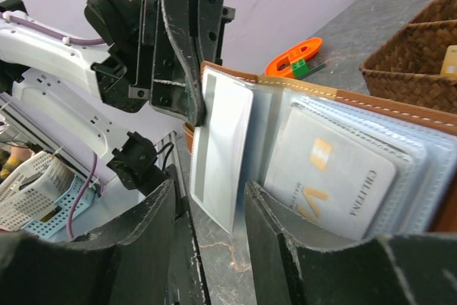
To get my fingers lined up with the pale credit card near (331, 178), which way and how far do I move sideways? No need to be exact. Spell it out. Answer: Right: five centimetres
